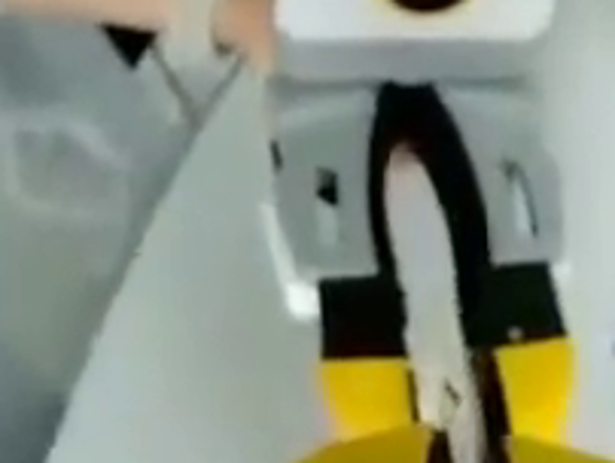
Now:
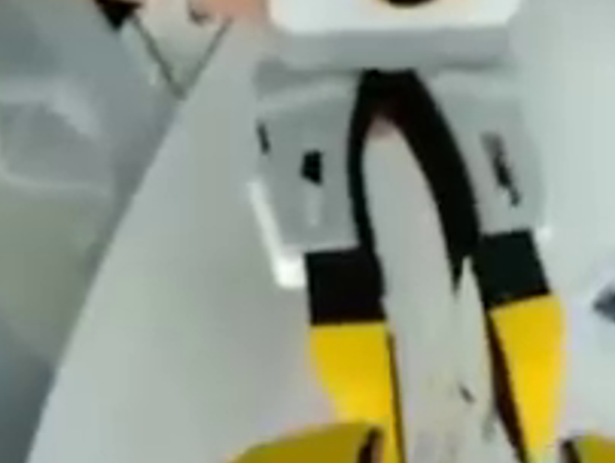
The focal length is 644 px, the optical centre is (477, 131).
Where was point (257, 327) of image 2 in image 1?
[267, 360]
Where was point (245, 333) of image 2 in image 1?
[255, 367]
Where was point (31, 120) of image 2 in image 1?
[49, 149]
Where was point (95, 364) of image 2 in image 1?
[107, 397]
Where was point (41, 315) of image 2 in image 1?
[54, 346]
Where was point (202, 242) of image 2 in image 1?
[217, 276]
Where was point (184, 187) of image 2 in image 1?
[199, 219]
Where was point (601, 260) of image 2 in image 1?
out of view
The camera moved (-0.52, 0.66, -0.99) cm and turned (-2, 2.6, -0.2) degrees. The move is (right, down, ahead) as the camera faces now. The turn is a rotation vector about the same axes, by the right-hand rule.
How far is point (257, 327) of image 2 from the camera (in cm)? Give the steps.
Same point in image 1: (267, 360)
Lens distortion: too large to triangulate
Estimated depth ≈ 31.6 cm
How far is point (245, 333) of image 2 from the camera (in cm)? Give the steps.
Same point in image 1: (255, 367)
Lens distortion: too large to triangulate
Estimated depth ≈ 31.3 cm
